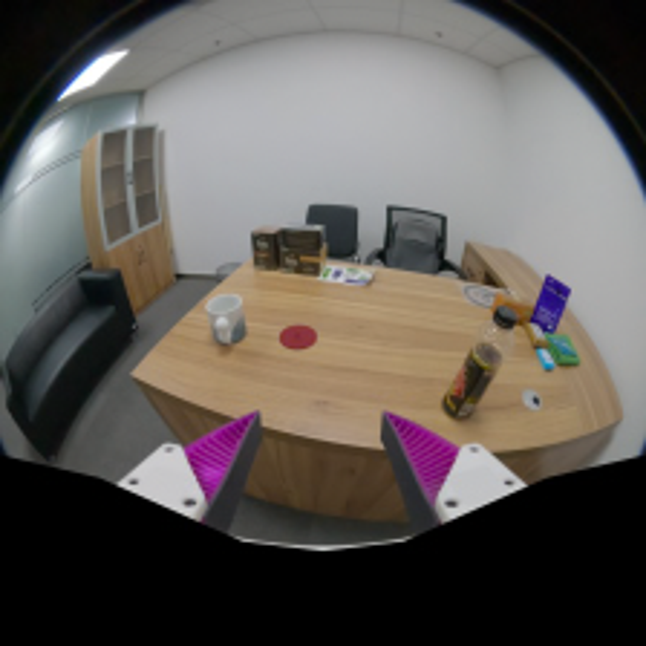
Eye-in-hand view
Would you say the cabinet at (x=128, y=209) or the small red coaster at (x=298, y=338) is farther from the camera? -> cabinet
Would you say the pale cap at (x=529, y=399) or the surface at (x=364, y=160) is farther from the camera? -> surface at (x=364, y=160)
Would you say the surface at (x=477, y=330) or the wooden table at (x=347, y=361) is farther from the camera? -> surface at (x=477, y=330)
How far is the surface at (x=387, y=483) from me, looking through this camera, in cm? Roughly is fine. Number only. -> 50
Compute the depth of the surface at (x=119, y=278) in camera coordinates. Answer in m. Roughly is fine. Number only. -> 1.34
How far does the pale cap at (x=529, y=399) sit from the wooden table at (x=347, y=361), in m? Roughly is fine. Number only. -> 0.46
